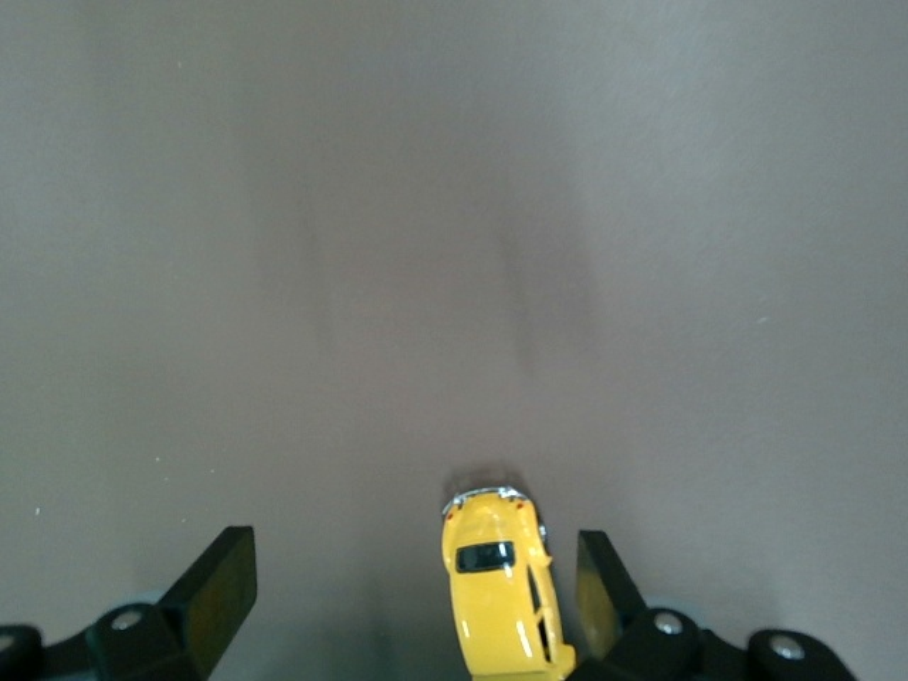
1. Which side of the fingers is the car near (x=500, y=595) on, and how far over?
From here, 2.8 cm right.
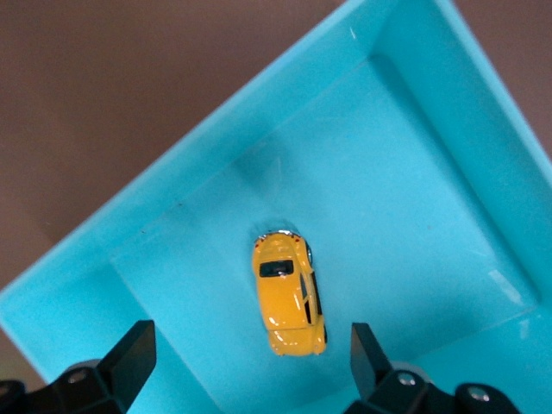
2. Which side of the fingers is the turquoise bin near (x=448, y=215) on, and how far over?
From here, 13.6 cm right.
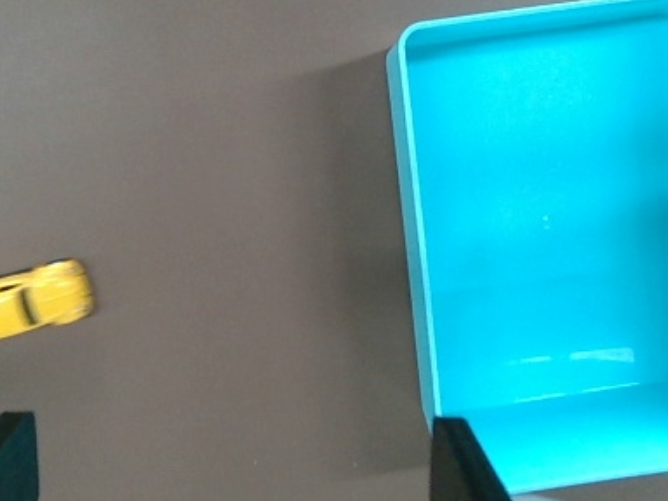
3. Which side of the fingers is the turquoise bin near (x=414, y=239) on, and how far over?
From here, 10.1 cm right.
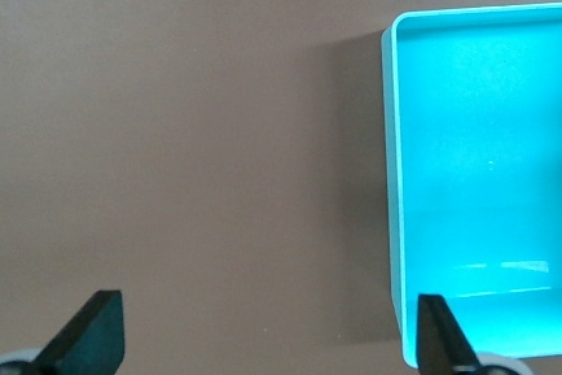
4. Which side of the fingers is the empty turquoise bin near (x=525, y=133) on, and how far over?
From here, 24.5 cm right.
